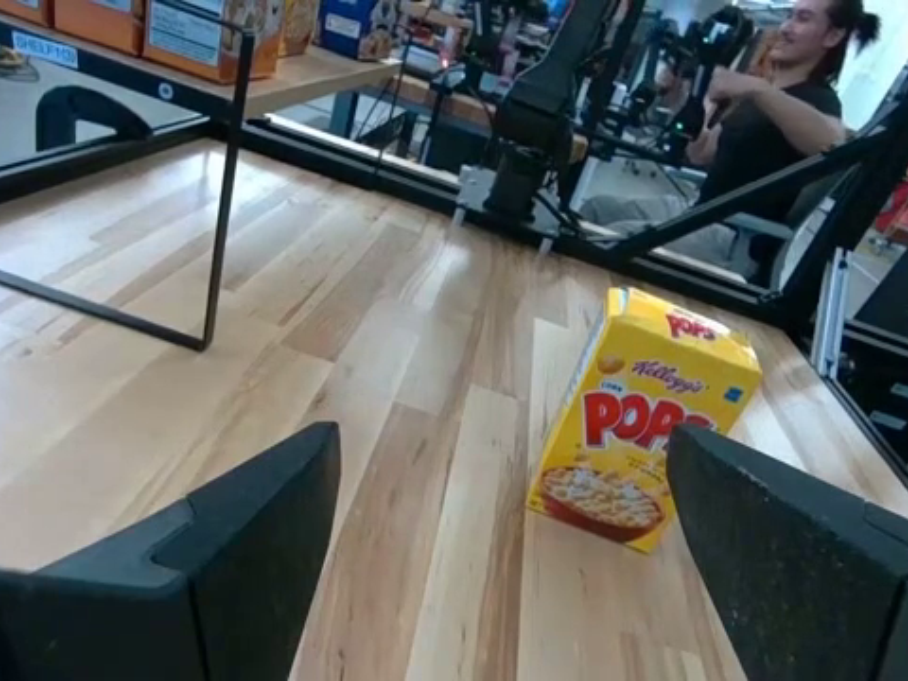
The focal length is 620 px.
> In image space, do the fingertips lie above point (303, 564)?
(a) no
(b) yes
(b)
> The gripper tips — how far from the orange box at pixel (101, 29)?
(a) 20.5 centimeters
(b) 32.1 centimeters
(b)
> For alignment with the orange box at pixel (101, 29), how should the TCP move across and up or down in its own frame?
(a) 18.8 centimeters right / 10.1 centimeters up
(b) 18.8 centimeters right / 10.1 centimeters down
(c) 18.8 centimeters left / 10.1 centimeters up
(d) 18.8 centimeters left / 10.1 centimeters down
(c)
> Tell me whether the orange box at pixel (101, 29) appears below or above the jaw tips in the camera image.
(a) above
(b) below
(a)
